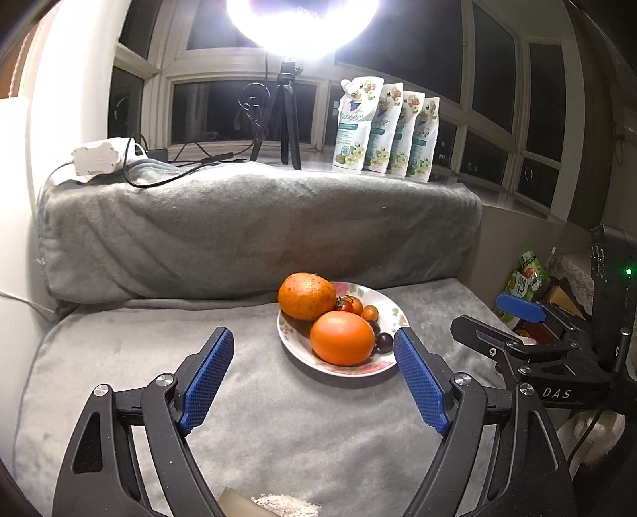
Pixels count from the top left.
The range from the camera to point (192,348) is 28 cm.
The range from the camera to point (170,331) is 30 cm.
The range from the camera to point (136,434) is 16 cm.
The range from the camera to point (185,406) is 7 cm.
